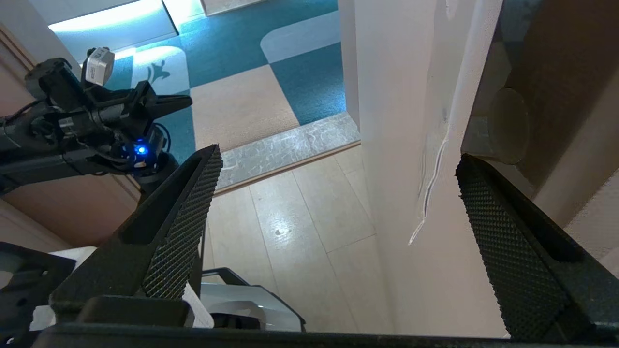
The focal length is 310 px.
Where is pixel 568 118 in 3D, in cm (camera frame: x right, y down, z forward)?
(9.7, -2.1, 11.5)

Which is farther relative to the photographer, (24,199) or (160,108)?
(24,199)

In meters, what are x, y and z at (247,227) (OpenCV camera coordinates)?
(-0.247, 0.208, 1.238)

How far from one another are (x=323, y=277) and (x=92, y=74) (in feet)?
2.795

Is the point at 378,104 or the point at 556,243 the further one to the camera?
the point at 378,104

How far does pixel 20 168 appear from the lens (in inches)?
19.47

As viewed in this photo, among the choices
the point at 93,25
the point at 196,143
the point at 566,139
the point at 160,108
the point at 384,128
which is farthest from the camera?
the point at 93,25

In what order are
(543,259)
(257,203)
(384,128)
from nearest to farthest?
(543,259), (384,128), (257,203)

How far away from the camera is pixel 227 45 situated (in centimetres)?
234.6

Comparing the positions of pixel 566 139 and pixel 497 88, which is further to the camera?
pixel 497 88

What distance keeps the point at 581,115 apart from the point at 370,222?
106.4 cm

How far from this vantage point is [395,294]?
0.809 m

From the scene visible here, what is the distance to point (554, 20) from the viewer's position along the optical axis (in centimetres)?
11.6

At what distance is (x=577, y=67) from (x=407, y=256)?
0.518 m

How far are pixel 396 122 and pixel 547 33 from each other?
412mm

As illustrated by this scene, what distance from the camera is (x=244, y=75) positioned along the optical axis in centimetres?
200.5

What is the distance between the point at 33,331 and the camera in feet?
0.876

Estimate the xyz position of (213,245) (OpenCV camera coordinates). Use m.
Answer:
(-0.375, 0.277, 1.215)

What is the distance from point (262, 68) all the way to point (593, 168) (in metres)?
2.069

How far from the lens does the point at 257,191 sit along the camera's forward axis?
4.421 ft

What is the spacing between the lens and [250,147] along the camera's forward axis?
59.61 inches

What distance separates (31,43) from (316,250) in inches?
41.33

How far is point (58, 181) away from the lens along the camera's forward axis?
1.014m
